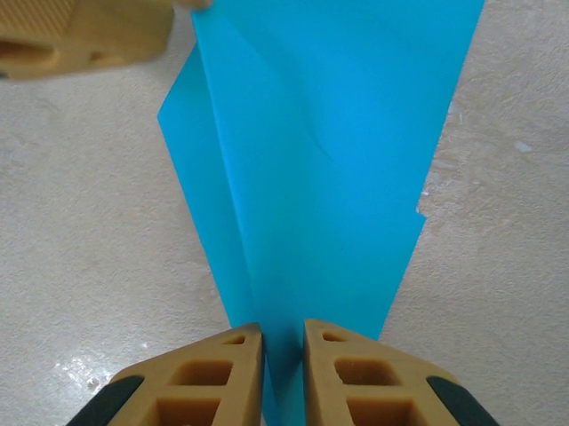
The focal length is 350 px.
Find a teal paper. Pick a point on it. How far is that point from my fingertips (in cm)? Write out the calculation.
Where the fingertips would meet: at (285, 337), depth ≈ 9.4 cm
Teal paper: at (303, 115), depth ≈ 11.5 cm
Ahead = object depth − fingertip depth = 11.5 − 9.4 = 2.1 cm
Right of the fingertips ≈ 0.6 cm
Down from the fingertips ≈ -6.5 cm
Straight-line distance = √(ahead² + right² + down²) = √(2.1² + 0.6² + (-6.5)²) = 6.9 cm
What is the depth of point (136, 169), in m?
0.13
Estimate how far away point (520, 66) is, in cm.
12.4
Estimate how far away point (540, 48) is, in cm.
12.5
